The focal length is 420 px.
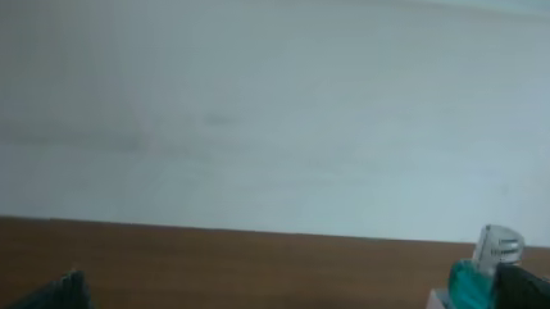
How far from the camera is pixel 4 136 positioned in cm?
59.4

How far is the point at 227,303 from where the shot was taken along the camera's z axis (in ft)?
1.582

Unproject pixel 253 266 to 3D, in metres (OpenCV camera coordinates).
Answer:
(-0.028, 0.147, 0.556)

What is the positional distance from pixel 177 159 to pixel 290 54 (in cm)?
22.1

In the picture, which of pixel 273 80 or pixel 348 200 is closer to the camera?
pixel 273 80

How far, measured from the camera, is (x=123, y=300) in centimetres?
47.3

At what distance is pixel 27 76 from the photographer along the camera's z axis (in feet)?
1.872

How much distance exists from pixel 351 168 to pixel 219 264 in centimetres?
23.6

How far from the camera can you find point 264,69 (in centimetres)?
57.7

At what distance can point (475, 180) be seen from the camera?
2.081 ft

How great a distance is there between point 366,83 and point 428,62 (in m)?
0.095

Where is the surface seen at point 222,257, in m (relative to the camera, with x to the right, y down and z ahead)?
(-0.070, 0.138, 0.571)

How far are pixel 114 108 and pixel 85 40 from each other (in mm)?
96

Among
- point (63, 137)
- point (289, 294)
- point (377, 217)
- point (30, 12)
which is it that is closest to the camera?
point (289, 294)

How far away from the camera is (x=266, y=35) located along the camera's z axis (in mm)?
563

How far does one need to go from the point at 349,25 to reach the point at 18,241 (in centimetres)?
52.9

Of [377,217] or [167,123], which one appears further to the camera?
[377,217]

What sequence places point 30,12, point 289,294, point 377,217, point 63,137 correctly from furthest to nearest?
point 377,217
point 63,137
point 30,12
point 289,294

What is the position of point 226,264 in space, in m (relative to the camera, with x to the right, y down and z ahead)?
(-0.063, 0.145, 0.555)

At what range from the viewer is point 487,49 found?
57.4cm

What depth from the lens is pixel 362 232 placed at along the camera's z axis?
25.84 inches

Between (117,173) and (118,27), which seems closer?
(118,27)

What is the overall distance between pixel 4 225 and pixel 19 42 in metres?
0.254
